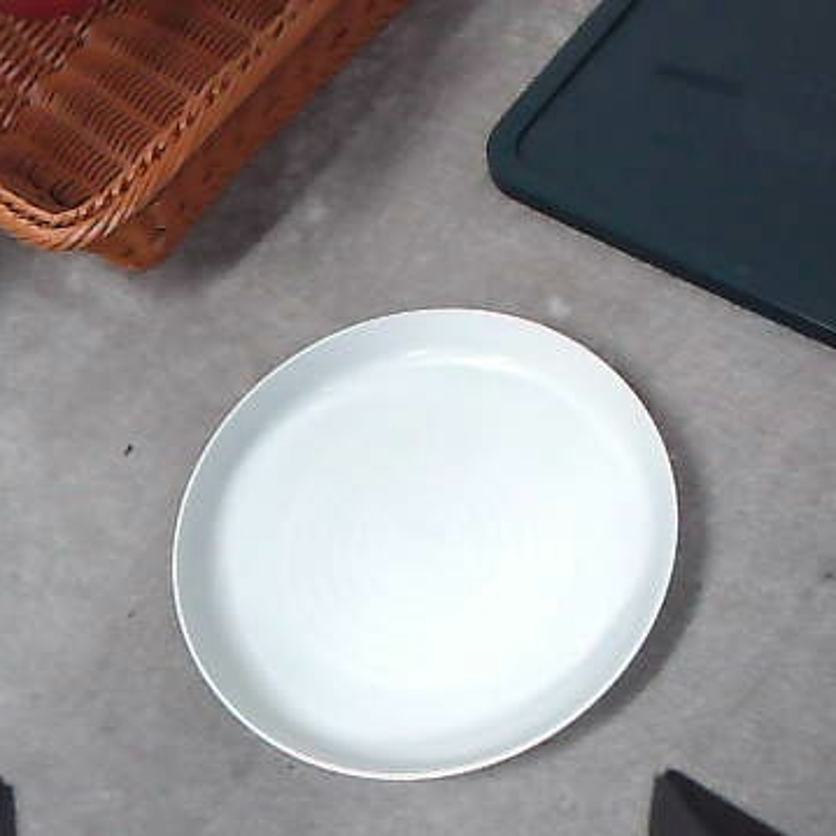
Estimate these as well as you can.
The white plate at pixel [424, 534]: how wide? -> 18.4cm
